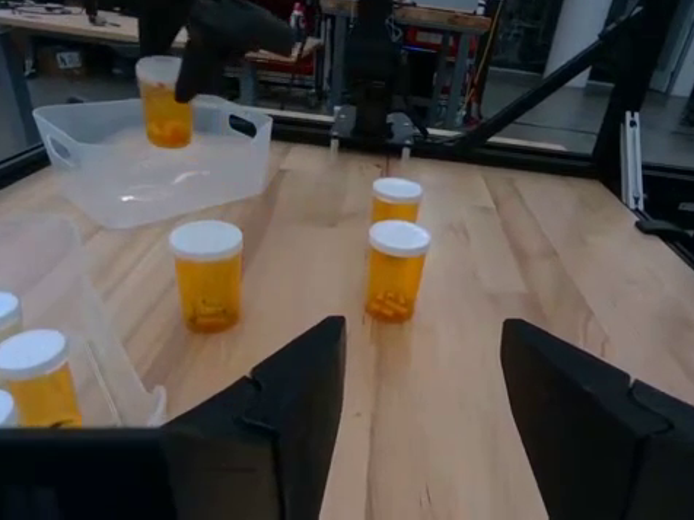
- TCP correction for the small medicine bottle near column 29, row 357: left by 6.6 inches, then down by 2.1 inches
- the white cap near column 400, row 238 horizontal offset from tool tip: left by 0.1 inches
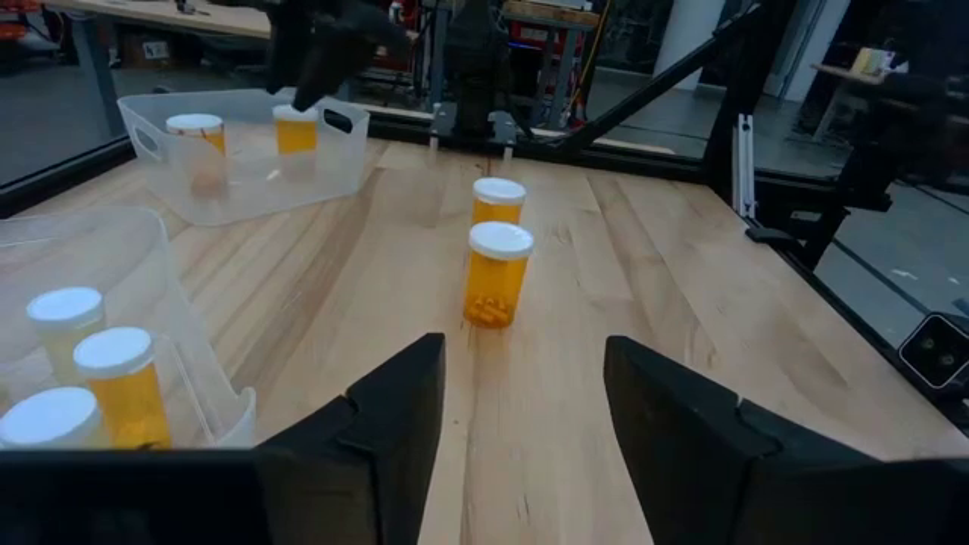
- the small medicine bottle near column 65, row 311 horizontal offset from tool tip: left by 7.8 inches
